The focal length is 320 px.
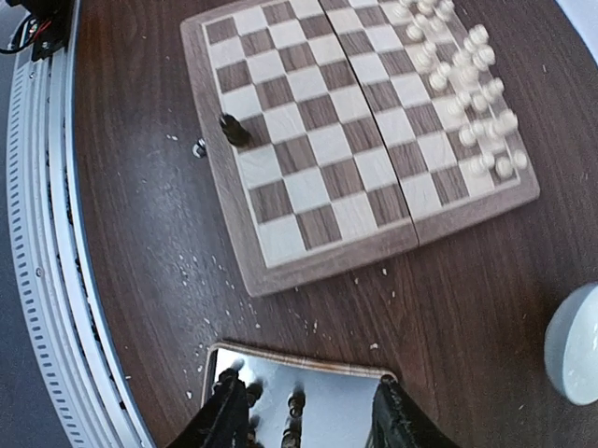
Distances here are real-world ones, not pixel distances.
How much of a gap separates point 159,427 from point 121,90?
1.192 ft

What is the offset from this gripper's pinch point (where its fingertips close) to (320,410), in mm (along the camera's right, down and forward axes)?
(13, 117, 162)

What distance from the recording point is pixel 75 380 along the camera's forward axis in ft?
0.84

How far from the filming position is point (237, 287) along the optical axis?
268 mm

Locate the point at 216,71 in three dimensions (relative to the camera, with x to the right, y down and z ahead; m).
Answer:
(-0.081, -0.139, 0.264)

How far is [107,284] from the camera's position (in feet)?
0.89

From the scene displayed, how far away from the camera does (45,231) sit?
0.28 m

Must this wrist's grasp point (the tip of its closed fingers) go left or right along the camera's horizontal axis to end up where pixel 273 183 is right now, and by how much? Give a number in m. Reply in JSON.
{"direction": "left", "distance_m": 0.026}

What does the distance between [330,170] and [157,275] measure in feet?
0.60

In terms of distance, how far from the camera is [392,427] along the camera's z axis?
0.236 feet

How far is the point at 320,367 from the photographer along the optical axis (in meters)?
0.25

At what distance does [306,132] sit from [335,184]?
5.1cm

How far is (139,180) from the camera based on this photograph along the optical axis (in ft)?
0.92

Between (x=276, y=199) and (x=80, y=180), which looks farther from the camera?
(x=80, y=180)

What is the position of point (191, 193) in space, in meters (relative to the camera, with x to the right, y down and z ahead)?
(-0.103, -0.026, 0.278)

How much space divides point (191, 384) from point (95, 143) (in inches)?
10.56

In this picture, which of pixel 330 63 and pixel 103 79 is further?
pixel 103 79

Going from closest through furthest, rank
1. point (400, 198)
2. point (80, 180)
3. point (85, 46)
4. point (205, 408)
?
point (205, 408) → point (400, 198) → point (80, 180) → point (85, 46)

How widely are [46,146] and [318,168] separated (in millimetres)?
332

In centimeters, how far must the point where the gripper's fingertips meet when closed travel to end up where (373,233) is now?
16.8

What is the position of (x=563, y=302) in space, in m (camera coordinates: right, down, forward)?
(0.250, 0.078, 0.227)

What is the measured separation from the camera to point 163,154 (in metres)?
0.28

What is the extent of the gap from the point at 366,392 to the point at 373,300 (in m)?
0.09

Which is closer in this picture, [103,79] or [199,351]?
[199,351]

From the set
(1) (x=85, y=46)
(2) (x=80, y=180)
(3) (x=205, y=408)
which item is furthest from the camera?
(1) (x=85, y=46)

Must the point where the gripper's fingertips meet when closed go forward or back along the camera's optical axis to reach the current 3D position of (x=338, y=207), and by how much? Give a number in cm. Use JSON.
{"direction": "forward", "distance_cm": 15.6}

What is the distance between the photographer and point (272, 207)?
25.0 cm
